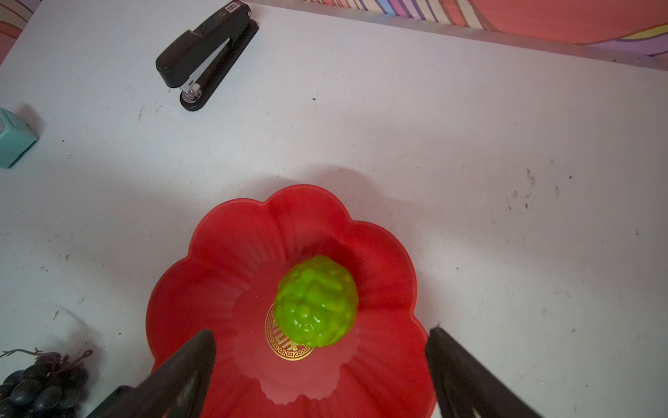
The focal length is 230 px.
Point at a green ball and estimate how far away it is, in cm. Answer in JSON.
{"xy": [316, 301], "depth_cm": 18.4}
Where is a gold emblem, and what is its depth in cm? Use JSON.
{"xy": [291, 351], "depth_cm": 24.1}
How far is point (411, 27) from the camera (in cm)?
32.7
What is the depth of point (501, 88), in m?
0.28
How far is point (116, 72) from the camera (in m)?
0.36
